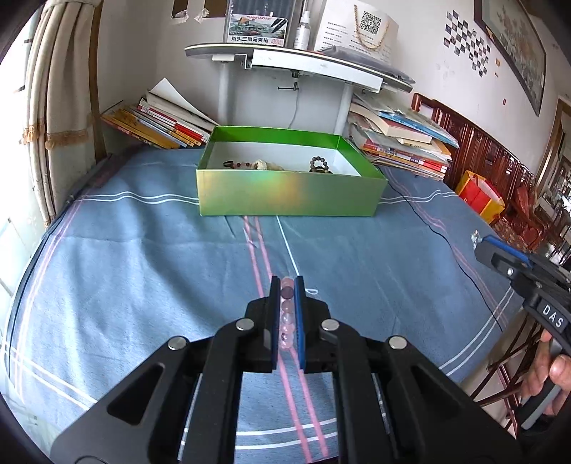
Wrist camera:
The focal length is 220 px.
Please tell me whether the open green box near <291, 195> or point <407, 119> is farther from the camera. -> Point <407, 119> is farther.
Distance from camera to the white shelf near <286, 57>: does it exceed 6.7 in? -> Yes
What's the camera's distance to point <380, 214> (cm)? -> Depth: 36.2 cm.
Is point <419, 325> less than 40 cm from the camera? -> Yes
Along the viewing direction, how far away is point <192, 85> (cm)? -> Maybe 48.0 cm.
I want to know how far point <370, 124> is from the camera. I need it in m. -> Point <370, 124> sits about 0.492 m away.
